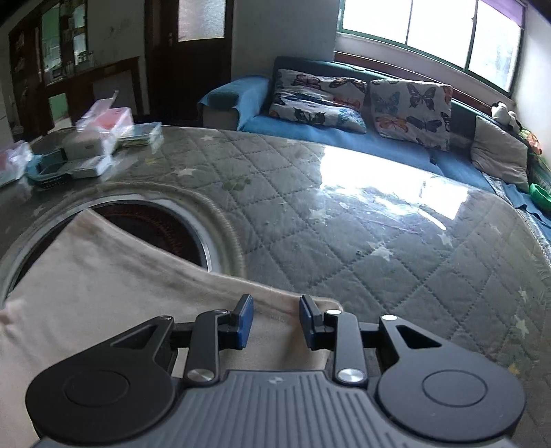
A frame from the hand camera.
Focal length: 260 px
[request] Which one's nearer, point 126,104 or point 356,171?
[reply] Point 356,171 is nearer.
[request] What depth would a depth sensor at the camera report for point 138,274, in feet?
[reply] I'd estimate 0.6 feet.
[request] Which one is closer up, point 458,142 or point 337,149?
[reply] Point 337,149 is nearer the lens.
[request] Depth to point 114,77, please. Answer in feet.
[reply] Approximately 5.5 feet.
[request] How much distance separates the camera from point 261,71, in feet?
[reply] It's roughly 5.3 feet from the lens.
